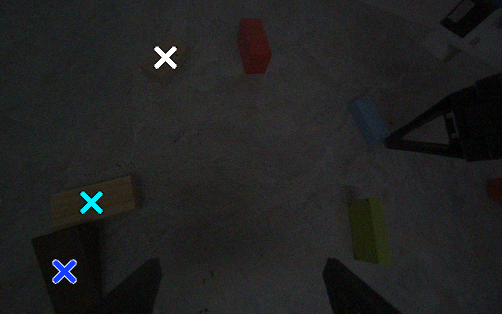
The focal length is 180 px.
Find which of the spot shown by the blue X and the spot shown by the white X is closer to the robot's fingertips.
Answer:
the spot shown by the blue X
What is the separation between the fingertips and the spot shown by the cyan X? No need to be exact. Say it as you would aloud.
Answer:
fourteen centimetres
